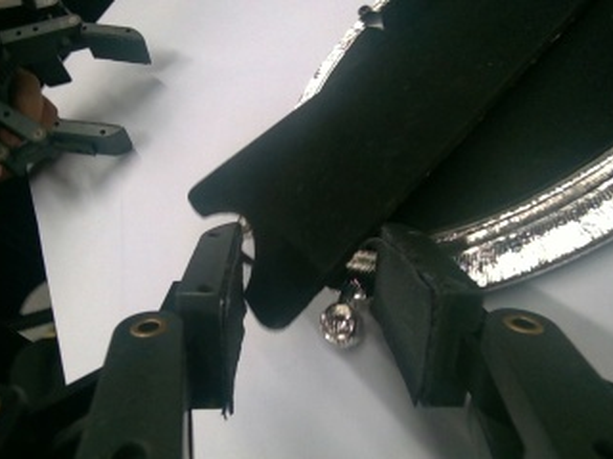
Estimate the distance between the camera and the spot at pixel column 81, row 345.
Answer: 18.1 centimetres
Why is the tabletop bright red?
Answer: The tabletop isn't red; it is white.
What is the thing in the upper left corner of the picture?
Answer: Another robot gripper
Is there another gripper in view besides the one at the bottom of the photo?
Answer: Yes, there is.
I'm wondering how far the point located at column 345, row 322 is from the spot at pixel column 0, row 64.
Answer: 25.2 centimetres
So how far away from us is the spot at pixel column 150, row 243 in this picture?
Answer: 18.9 centimetres
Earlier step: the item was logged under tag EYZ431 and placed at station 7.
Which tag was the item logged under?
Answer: The item was logged under tag EYZ431.
